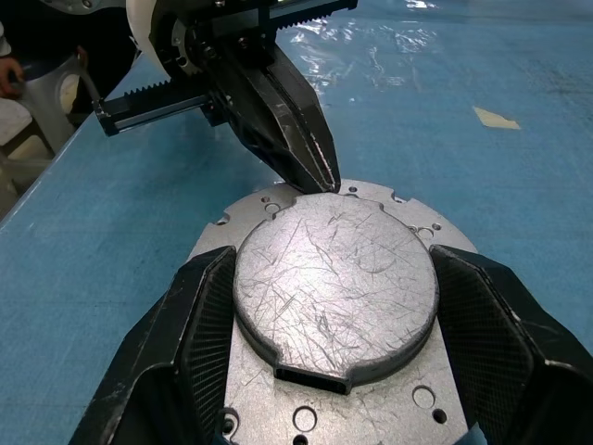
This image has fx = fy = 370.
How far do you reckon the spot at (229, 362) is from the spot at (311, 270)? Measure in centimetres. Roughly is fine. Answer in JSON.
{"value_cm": 3}
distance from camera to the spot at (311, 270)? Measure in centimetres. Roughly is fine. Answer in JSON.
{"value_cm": 9}
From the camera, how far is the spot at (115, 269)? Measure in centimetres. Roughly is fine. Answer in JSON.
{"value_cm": 16}
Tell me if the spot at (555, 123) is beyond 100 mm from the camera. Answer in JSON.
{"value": true}
